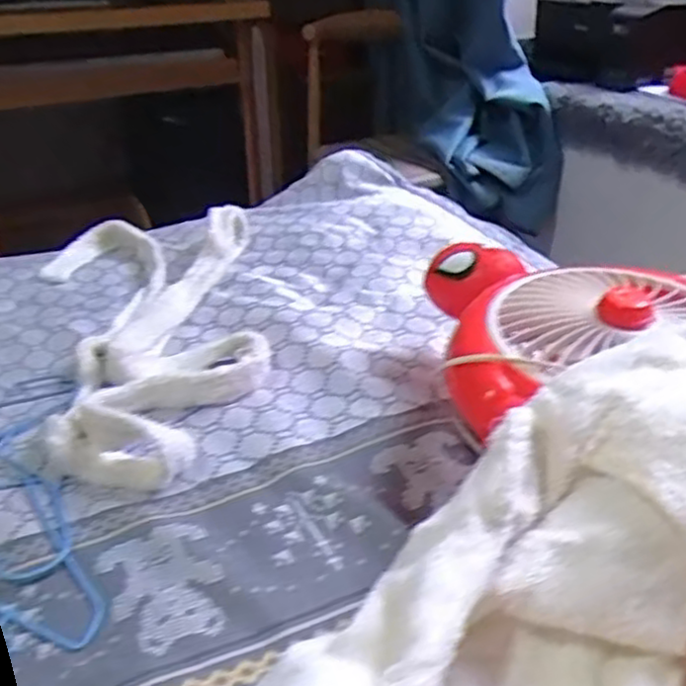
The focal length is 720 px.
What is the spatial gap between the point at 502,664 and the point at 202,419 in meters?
0.316

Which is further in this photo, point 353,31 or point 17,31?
point 353,31

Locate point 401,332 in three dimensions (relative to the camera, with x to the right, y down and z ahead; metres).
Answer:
(0.059, -0.010, 0.721)

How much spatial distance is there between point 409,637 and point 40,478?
33.3cm

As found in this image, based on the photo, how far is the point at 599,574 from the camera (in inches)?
14.78

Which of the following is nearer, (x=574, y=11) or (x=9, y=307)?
(x=9, y=307)

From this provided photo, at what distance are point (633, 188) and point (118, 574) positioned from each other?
145.7 centimetres

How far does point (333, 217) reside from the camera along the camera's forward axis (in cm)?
94.8

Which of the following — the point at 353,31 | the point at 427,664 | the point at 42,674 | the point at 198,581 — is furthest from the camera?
the point at 353,31

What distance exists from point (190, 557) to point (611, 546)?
0.866 ft

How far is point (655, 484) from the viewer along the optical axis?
374 mm

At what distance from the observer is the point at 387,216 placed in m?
0.934

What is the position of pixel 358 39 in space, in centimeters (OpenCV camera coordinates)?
(3.6, -72.3, 171.7)

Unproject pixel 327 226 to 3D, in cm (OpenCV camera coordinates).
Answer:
(-2.0, -14.8, 91.9)

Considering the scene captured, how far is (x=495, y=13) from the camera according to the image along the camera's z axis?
1.647 metres

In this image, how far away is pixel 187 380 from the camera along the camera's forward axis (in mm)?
605

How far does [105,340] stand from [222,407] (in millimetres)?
145

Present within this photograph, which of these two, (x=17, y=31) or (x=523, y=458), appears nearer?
(x=523, y=458)

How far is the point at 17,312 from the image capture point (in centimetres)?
76.1

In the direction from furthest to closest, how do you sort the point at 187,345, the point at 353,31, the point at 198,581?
the point at 353,31, the point at 187,345, the point at 198,581

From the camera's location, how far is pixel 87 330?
0.721 metres

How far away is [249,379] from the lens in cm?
63.2

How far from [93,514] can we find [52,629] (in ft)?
0.298
